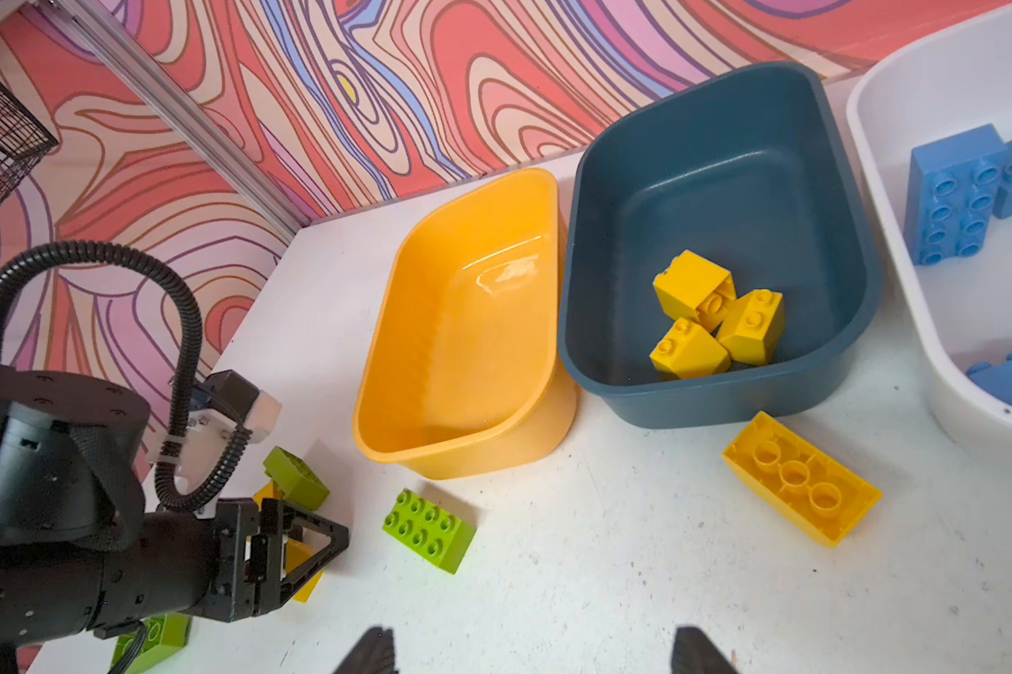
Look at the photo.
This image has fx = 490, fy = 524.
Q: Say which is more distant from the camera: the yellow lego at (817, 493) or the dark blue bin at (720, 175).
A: The dark blue bin.
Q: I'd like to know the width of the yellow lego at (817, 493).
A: 3.4 cm.
